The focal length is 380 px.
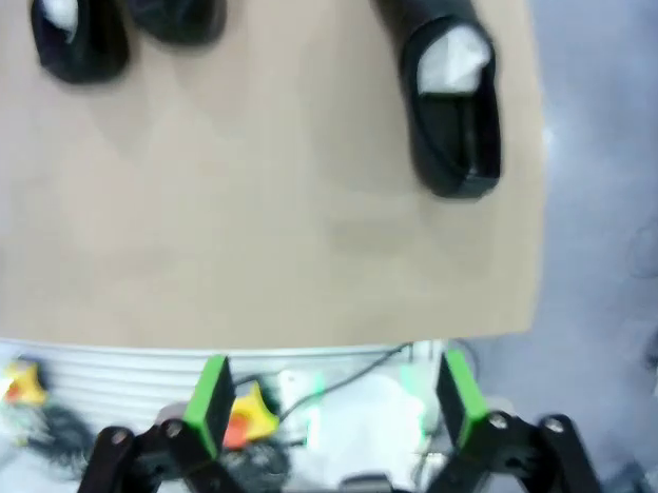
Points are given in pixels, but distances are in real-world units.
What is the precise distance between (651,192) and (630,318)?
1.848 feet

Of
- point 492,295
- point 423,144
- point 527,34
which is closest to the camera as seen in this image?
point 423,144

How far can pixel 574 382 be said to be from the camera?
139.9 centimetres

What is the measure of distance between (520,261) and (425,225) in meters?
0.110

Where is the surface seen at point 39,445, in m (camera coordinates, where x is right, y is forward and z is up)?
(-0.677, 0.618, -0.460)

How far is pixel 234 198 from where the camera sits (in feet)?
1.140

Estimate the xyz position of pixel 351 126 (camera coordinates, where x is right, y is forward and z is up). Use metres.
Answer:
(0.020, 0.326, 0.105)

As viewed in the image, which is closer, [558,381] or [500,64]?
[500,64]

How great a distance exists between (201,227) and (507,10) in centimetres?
36.3

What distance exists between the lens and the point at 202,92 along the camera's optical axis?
0.321 metres

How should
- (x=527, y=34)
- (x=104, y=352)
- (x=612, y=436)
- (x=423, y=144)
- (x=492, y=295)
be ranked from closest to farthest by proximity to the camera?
(x=423, y=144) < (x=527, y=34) < (x=492, y=295) < (x=104, y=352) < (x=612, y=436)

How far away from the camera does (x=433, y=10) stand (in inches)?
8.47

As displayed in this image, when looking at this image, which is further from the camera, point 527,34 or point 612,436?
point 612,436

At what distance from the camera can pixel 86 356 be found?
57.3 centimetres

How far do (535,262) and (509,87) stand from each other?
17.6cm

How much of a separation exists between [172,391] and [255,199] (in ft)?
1.378

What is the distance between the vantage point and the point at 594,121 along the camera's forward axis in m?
1.101

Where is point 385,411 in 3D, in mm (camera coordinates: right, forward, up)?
(75, 476, -220)

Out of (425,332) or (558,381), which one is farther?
(558,381)

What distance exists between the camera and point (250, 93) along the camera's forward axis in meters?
0.320

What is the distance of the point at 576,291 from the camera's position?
1.278 m

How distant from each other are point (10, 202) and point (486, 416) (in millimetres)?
523

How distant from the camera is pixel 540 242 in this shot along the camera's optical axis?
348mm
